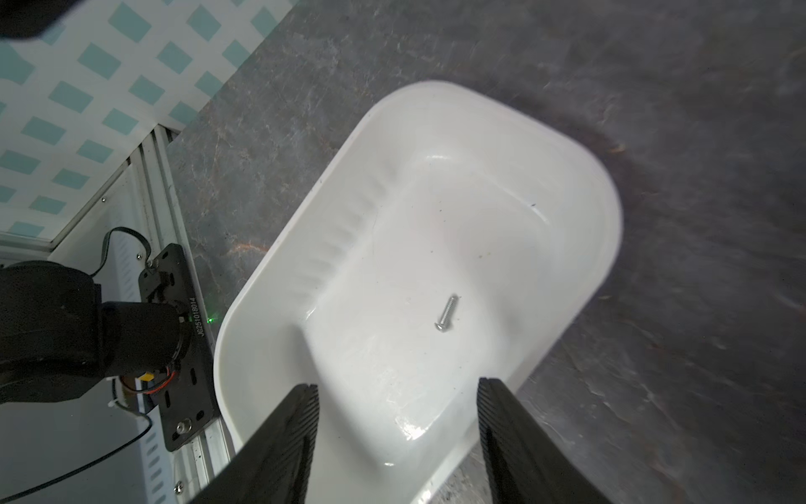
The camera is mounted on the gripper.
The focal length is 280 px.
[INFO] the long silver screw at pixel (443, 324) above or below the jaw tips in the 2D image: above
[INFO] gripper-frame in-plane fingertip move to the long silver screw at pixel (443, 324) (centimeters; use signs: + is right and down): (3, 5)
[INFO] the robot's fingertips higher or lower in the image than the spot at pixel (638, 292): lower
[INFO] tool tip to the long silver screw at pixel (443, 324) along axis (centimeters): 9
